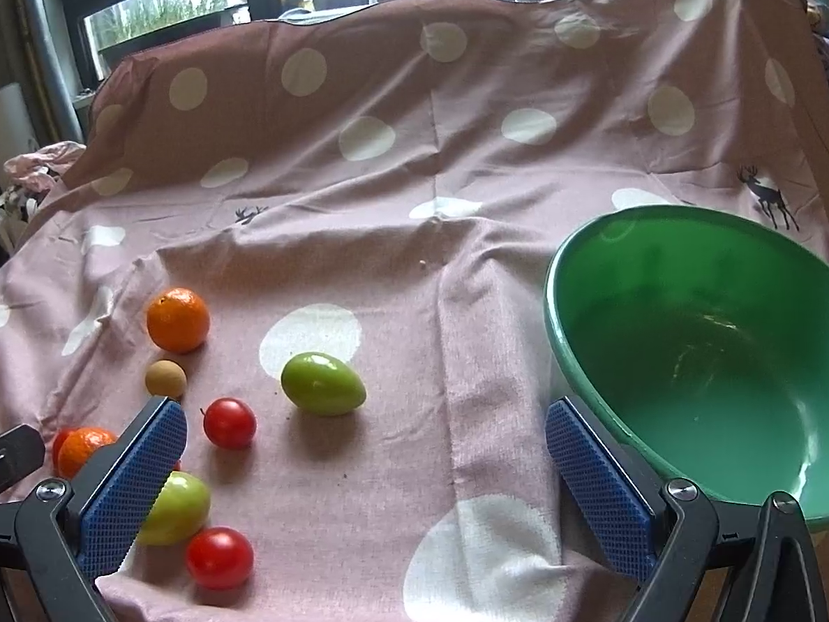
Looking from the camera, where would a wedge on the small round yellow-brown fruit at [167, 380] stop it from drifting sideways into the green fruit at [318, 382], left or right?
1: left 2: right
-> 2: right
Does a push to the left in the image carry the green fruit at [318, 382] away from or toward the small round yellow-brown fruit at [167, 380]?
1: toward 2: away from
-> 1: toward
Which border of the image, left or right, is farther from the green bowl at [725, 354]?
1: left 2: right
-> 1: left
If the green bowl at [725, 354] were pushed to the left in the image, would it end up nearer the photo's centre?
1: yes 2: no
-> 1: yes
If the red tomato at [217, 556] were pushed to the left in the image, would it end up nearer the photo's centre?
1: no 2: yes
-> 1: no
